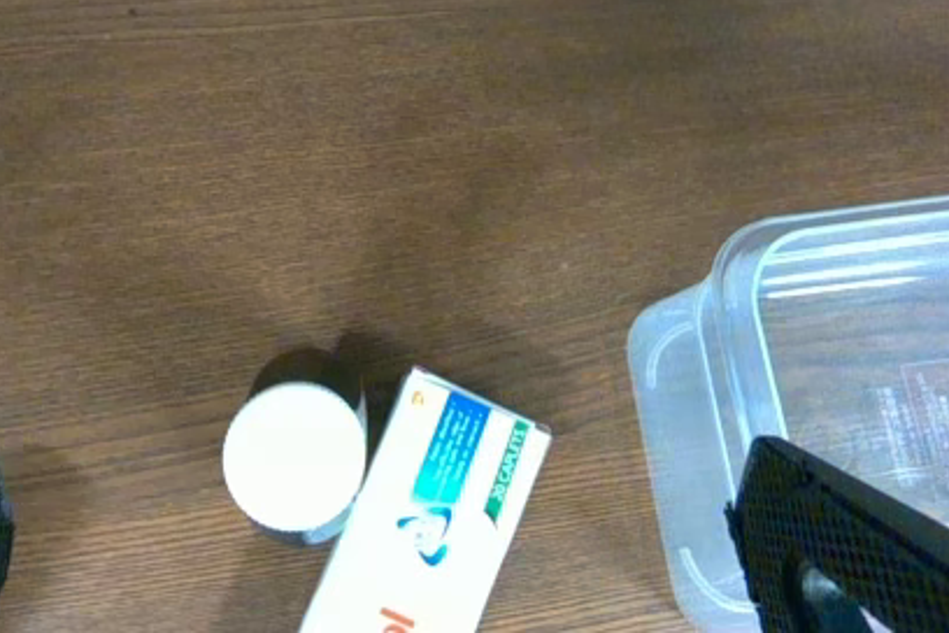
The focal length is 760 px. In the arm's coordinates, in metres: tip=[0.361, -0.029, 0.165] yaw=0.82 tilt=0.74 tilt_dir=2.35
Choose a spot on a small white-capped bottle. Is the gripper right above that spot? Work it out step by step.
Small white-capped bottle: at (291, 459)
Going straight down, the gripper lands at: (361, 465)
Offset right in the image ≈ -0.015 m
Offset up in the image ≈ 0.001 m
Image right, in the arm's axes = (cos(yaw), sin(yaw)) = (cos(0.82), sin(0.82)) = (0.682, 0.731)
Image up, in the arm's axes = (-sin(yaw), cos(yaw)) = (-0.731, 0.682)
Move = offset right × image right + offset up × image up = -0.015 × (0.682, 0.731) + 0.001 × (-0.731, 0.682) = (-0.011, -0.010) m
Target = tip + move = (0.361, -0.029) + (-0.011, -0.010) = (0.350, -0.039) m
Length of the move = √((-0.011)² + (-0.010)²) = 0.015 m
Lined up (within 0.02 m)? 0.015 < 0.02, so yes
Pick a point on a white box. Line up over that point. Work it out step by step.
White box: at (424, 517)
Going straight down, the gripper lands at: (361, 465)
Offset right in the image ≈ 0.021 m
Offset up in the image ≈ -0.018 m
Image right, in the arm's axes = (cos(yaw), sin(yaw)) = (cos(0.82), sin(0.82)) = (0.682, 0.731)
Image up, in the arm's axes = (-sin(yaw), cos(yaw)) = (-0.731, 0.682)
Move = offset right × image right + offset up × image up = 0.021 × (0.682, 0.731) + (-0.018) × (-0.731, 0.682) = (0.027, 0.003) m
Target = tip + move = (0.361, -0.029) + (0.027, 0.003) = (0.388, -0.026) m
Length of the move = √(0.027² + 0.003²) = 0.027 m
Already lined up (within 0.02 m)? 0.027 ≥ 0.02, so no
